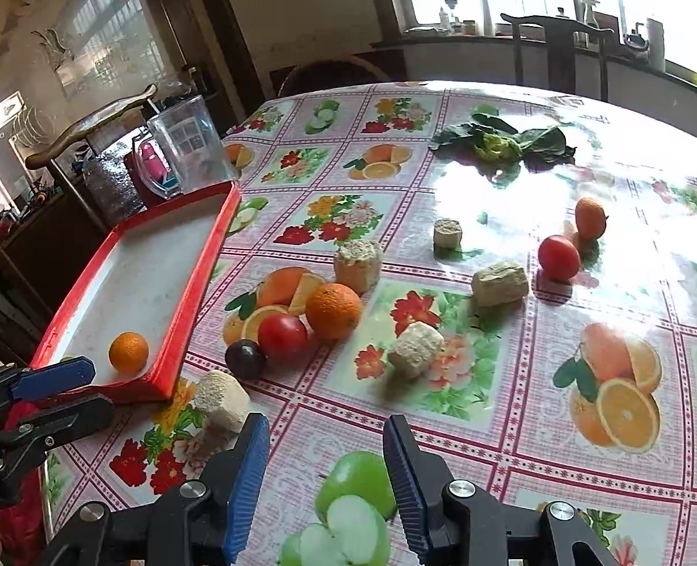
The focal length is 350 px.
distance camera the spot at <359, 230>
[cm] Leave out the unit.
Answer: 31.6
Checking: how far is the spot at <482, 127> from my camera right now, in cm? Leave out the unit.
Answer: 37.7
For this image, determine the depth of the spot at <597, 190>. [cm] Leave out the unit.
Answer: 29.5
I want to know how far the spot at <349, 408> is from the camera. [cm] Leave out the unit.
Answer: 18.8
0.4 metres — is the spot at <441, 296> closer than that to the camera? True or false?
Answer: True
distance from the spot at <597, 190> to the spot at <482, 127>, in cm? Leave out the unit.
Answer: 15.6
